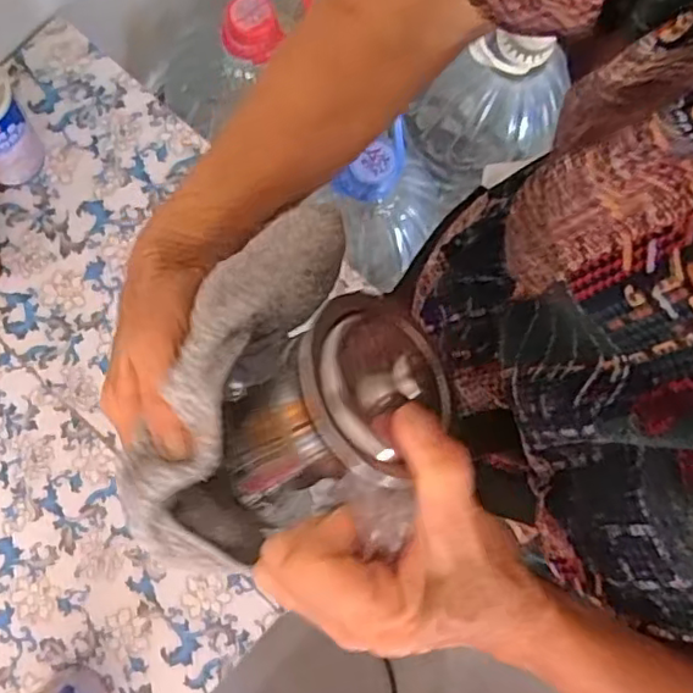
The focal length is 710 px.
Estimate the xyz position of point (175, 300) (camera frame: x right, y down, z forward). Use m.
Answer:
(-0.078, -0.019, 0.309)

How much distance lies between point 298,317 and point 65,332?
0.416 meters

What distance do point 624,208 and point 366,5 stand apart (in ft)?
0.470

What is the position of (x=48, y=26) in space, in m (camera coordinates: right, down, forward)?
(-0.319, -0.334, 0.726)

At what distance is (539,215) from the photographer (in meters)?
0.323

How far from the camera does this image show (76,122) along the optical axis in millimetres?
710

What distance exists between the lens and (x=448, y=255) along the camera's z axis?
506 millimetres

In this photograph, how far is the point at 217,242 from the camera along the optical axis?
0.342 metres

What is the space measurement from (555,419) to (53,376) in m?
0.494

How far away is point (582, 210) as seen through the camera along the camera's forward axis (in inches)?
11.78

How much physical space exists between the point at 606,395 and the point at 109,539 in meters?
0.484

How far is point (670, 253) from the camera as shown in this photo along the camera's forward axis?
0.261 meters

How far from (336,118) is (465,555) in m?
0.207

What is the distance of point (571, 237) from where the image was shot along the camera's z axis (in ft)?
1.021

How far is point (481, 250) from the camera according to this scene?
1.554ft

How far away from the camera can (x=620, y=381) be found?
0.311 metres

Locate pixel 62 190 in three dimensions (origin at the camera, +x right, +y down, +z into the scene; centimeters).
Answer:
(-29.2, -15.6, 69.3)
